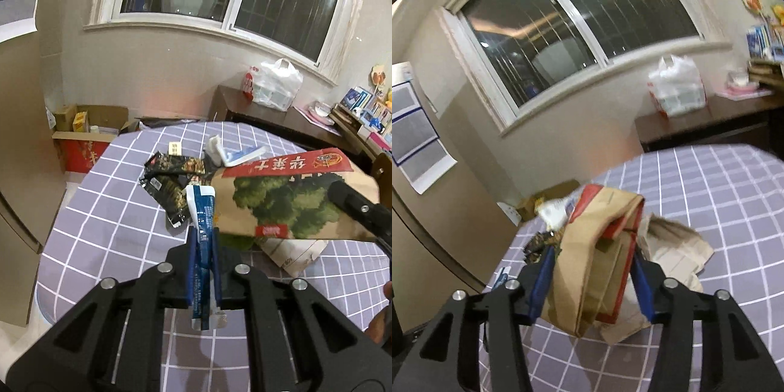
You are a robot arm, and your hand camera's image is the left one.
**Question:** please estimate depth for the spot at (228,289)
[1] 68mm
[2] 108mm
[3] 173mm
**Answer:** [1] 68mm

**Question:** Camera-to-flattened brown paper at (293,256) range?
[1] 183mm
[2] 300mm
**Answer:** [1] 183mm

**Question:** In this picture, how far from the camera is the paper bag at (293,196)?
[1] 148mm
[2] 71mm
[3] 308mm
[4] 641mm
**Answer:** [1] 148mm

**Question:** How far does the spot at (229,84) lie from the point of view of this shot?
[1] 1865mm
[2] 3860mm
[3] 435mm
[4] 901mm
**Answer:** [4] 901mm

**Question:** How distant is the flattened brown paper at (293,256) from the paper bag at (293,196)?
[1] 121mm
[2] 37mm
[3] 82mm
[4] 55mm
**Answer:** [3] 82mm

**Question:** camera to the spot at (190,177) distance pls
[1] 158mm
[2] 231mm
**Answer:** [2] 231mm

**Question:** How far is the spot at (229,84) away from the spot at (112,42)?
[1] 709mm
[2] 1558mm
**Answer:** [1] 709mm

